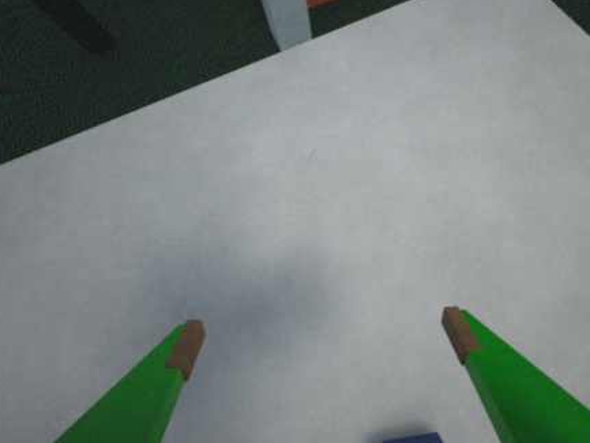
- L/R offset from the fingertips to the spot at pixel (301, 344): Left: 17 millimeters.
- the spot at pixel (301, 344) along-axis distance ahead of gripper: 88 millimeters.
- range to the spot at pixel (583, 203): 256 millimeters.
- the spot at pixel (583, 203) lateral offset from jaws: Right: 238 millimeters.
